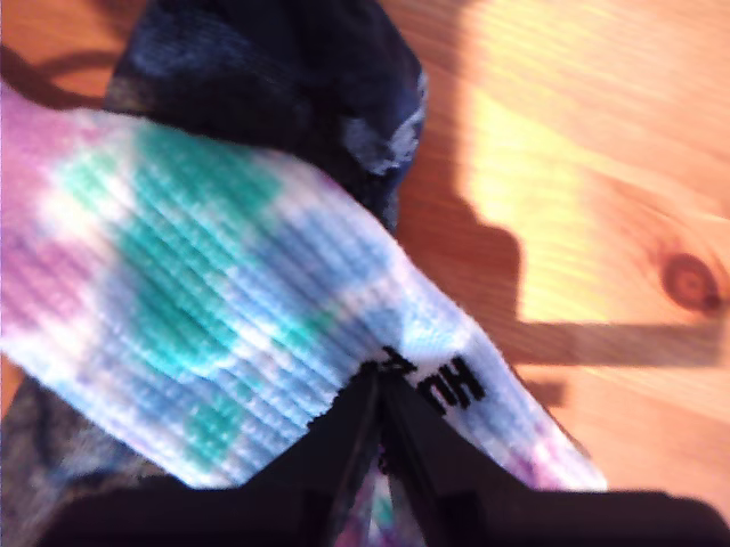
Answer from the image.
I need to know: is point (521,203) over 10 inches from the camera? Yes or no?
No
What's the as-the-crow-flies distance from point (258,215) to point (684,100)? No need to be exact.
Roughly 4 inches
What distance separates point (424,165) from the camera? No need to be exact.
Roughly 5 inches
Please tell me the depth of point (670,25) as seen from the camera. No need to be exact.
Roughly 4 inches
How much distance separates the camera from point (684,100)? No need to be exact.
Roughly 5 inches
